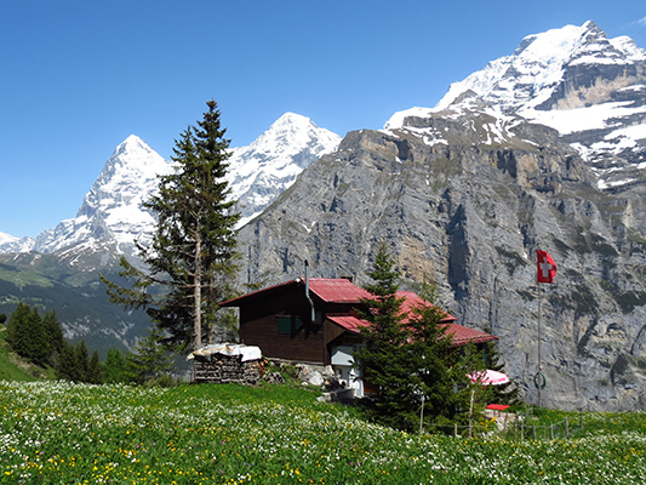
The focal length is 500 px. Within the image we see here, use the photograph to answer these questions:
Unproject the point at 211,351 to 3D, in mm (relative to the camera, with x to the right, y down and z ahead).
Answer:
(-6446, 6276, 29067)

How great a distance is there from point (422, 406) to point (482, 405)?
121 inches

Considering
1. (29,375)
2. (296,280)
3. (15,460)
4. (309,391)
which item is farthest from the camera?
(29,375)

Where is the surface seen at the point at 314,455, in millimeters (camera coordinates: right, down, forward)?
(-227, 5622, 13294)

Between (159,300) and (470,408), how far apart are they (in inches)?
914

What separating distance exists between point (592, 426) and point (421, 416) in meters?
13.8

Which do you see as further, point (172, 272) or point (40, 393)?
point (172, 272)

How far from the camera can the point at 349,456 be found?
13553mm

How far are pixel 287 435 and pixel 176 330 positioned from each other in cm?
2421

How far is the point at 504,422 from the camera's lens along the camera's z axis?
25885mm

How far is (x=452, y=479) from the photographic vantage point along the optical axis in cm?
1222

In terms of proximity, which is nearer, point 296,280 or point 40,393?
point 40,393

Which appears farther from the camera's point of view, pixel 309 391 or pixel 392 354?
pixel 309 391

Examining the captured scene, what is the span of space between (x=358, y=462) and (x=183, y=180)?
2748 centimetres

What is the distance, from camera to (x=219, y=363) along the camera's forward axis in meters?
29.1

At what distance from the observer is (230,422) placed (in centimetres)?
1724

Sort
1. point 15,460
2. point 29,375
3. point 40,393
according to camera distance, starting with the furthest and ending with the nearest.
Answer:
1. point 29,375
2. point 40,393
3. point 15,460

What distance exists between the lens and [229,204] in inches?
1450

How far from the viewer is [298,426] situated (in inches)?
688

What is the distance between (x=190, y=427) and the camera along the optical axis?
50.4 feet

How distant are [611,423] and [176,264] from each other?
28.6 metres

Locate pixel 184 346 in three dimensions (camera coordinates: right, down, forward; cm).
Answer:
(-1005, 755, 3658)

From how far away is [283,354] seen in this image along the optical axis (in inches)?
1504
